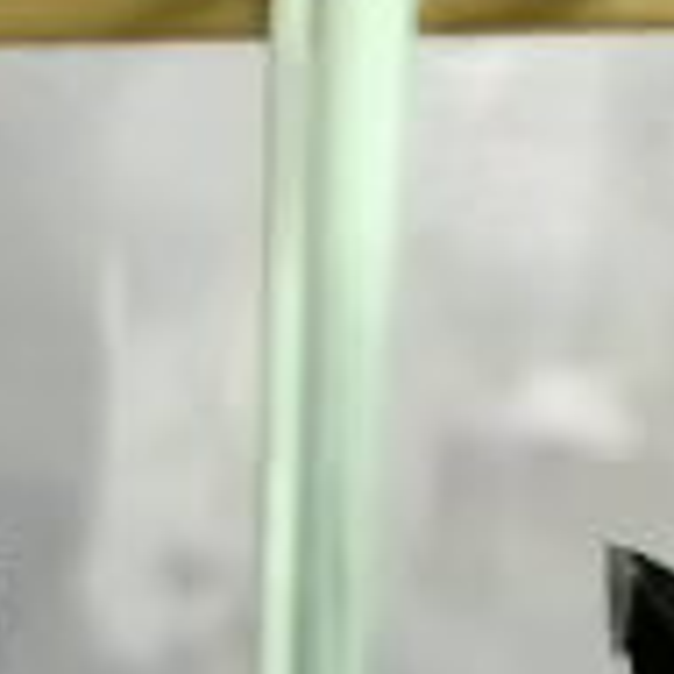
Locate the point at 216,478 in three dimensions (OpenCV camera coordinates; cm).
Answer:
(-1.5, 1.8, 21.3)

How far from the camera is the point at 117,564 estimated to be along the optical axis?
0.710 feet

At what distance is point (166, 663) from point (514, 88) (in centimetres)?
8.4

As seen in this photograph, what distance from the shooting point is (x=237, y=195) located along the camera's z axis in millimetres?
209

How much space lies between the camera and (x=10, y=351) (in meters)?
0.216

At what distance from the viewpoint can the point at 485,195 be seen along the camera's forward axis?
20.5cm

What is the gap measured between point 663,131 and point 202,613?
0.270ft

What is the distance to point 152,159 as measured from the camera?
0.210 metres

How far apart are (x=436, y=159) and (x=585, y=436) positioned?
0.124 ft

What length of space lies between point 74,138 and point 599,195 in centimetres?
6.4

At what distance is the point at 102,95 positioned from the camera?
0.210m

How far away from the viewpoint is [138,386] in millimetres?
213

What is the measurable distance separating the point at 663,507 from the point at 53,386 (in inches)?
3.03

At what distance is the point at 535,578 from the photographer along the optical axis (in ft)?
0.684

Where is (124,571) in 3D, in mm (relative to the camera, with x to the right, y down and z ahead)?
(-27, 30, 216)

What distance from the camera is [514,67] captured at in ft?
0.669

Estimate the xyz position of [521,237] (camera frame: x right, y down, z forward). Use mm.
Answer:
(22, -12, 205)

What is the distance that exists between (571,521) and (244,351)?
45 millimetres
